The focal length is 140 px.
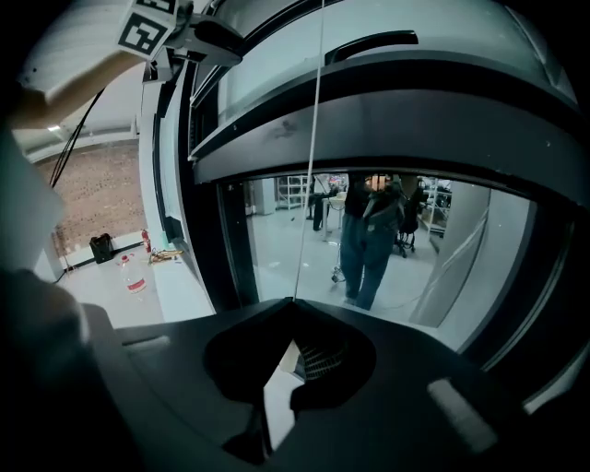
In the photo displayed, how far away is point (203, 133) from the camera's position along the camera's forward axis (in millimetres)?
389

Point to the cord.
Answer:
[315, 114]

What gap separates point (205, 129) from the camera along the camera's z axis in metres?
0.383

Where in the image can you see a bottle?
[132, 274]
